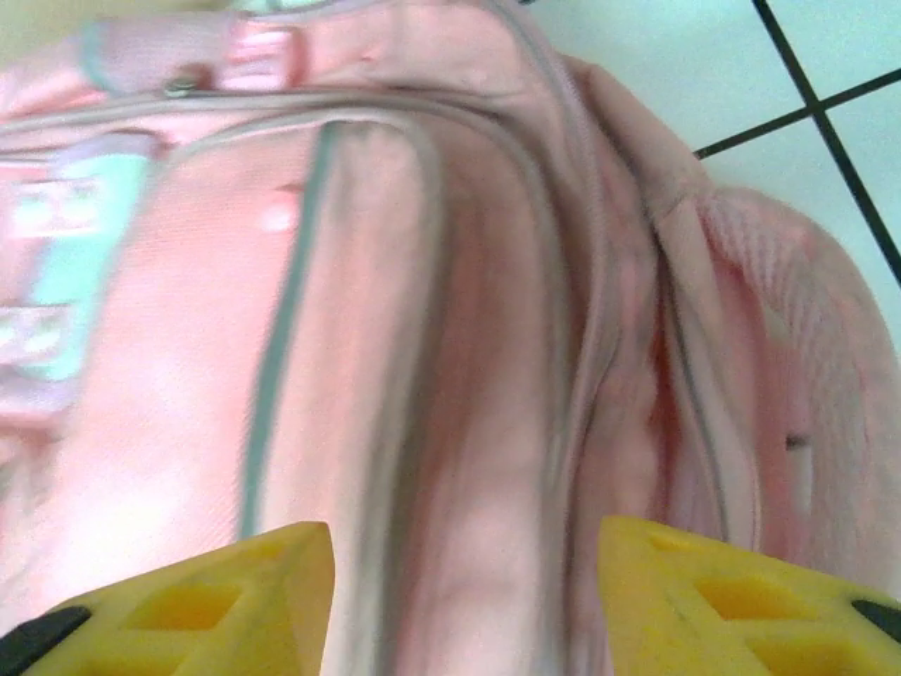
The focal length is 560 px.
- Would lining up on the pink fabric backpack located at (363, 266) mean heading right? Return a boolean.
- False
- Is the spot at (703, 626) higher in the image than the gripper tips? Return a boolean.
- False
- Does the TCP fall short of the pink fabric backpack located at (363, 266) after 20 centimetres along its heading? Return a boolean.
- False
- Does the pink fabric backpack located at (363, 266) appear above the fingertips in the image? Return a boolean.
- True
